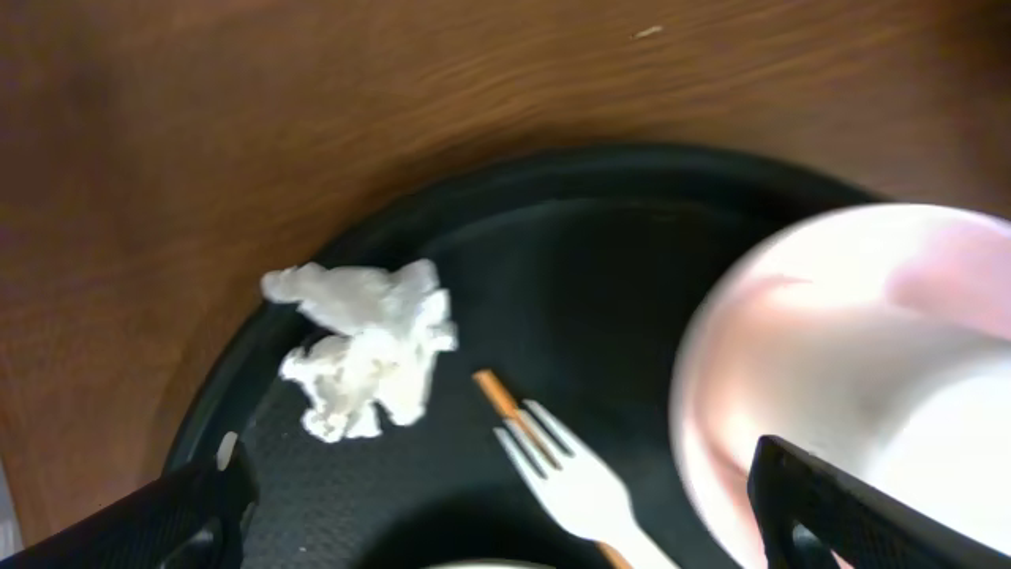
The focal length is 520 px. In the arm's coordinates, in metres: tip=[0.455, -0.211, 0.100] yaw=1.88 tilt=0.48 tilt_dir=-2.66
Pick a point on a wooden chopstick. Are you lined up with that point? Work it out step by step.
Wooden chopstick: pixel (503, 403)
Going straight down, the gripper lands at: (527, 378)
Gap right in the picture ≈ -0.009 m
Gap up in the picture ≈ -0.009 m
Picture right, in the arm's axes = (cos(yaw), sin(yaw)) = (cos(1.88), sin(1.88)) = (-0.304, 0.953)
Picture up, in the arm's axes = (-sin(yaw), cos(yaw)) = (-0.953, -0.304)
Move = gap right × picture right + gap up × picture up = -0.009 × (-0.304, 0.953) + (-0.009) × (-0.953, -0.304) = (0.011, -0.006) m
Target = tip + move = (0.455, -0.211) + (0.011, -0.006) = (0.466, -0.217) m
Length of the move = √(0.011² + (-0.006)²) = 0.013 m
Lined up (within 0.02 m)? 0.013 < 0.02, so yes
